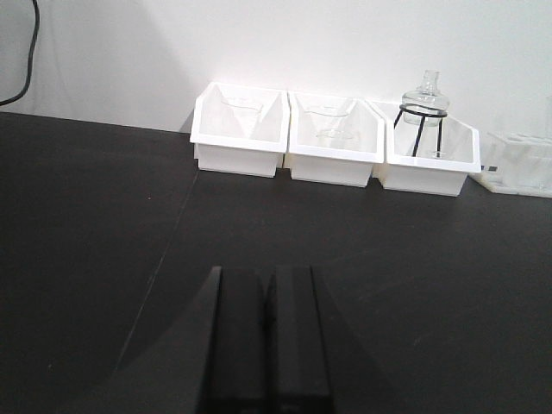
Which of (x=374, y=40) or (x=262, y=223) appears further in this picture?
(x=374, y=40)

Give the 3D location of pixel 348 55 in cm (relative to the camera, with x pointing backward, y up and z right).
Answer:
(-83.5, 25.8, 16.3)

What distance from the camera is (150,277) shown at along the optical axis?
1.400 feet

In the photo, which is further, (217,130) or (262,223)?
(217,130)

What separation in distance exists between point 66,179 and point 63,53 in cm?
34.6

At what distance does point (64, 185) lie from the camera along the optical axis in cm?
60.2

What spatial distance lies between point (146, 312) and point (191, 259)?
0.316ft

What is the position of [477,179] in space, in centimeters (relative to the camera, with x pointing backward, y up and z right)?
(-82.0, 1.6, 40.6)

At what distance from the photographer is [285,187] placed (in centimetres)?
68.2

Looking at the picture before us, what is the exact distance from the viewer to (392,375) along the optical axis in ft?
1.133

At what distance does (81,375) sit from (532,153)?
0.778 metres

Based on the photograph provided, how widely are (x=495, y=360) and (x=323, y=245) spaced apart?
214mm

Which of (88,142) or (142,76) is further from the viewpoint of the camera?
(142,76)

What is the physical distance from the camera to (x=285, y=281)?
0.104 metres

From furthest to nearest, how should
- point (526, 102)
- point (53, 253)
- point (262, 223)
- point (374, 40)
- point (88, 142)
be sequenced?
point (526, 102)
point (374, 40)
point (88, 142)
point (262, 223)
point (53, 253)

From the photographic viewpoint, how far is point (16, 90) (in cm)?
85.8

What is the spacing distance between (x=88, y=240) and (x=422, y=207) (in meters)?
0.485

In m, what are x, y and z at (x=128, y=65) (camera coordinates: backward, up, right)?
(-0.846, 0.242, -0.266)

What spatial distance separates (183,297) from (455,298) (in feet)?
0.929

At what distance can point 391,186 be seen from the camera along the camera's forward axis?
72.5 centimetres

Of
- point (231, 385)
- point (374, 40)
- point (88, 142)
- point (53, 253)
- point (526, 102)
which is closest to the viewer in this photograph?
point (231, 385)

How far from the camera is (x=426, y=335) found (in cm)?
39.4

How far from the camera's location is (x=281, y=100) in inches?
31.41
